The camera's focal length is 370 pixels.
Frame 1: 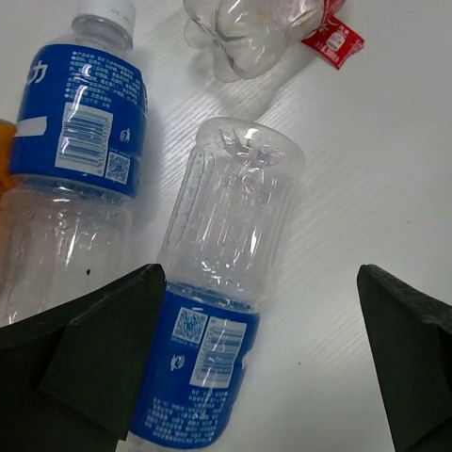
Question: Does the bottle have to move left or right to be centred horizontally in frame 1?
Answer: right

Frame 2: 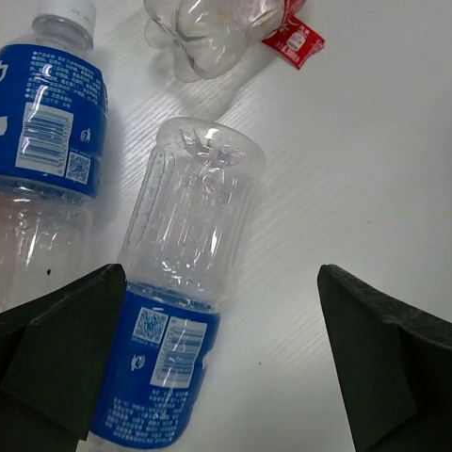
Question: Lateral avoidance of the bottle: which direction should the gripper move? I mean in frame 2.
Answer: right

